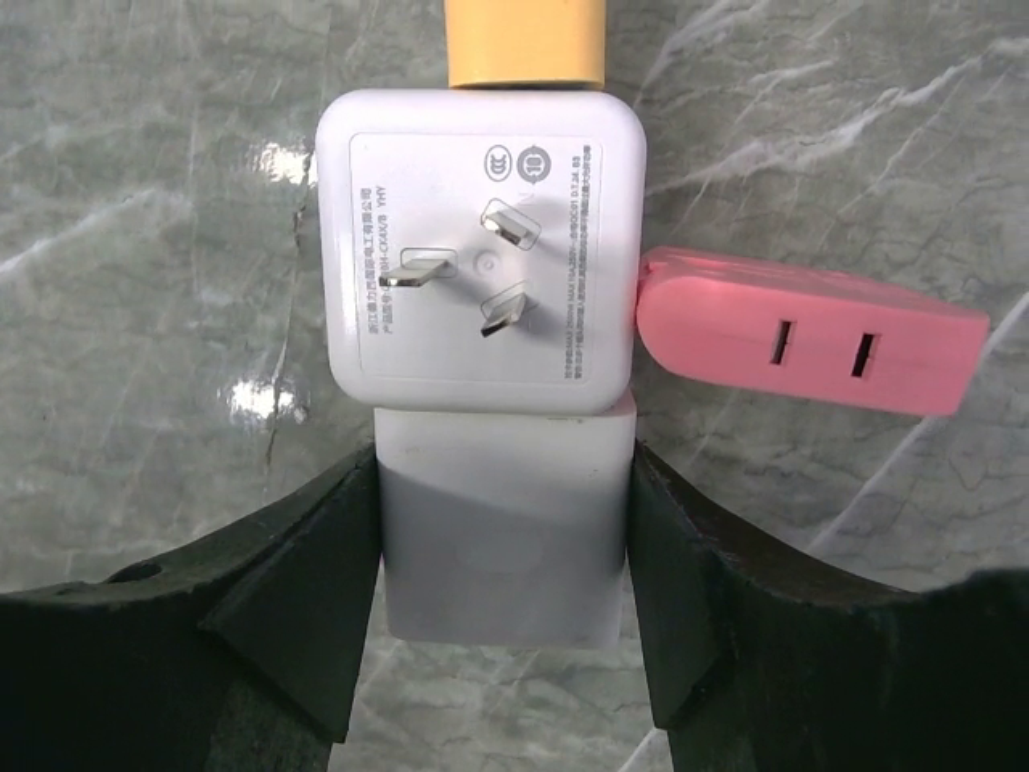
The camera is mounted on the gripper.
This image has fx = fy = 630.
In this shot, the vertical image direction of the yellow block at pixel (502, 41) with respect to the pink plug at pixel (830, 336) is up.
Horizontal move in the image needed to bring the white cube socket adapter at pixel (479, 250) to the pink plug at pixel (830, 336): right.
The yellow block at pixel (502, 41) sits, compared with the pink plug at pixel (830, 336), to the left in the photo.
The vertical direction in the picture that takes the white cube socket adapter at pixel (479, 250) to the yellow block at pixel (502, 41) is up.
